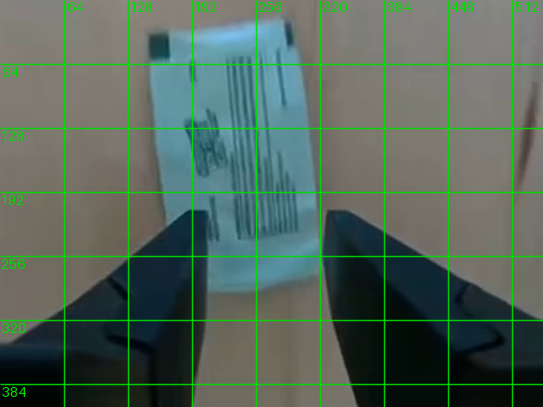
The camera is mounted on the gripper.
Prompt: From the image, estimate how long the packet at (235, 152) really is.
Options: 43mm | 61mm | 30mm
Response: 61mm

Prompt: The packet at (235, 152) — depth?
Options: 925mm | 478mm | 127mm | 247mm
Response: 127mm

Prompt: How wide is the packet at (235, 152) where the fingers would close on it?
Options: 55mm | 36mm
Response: 36mm

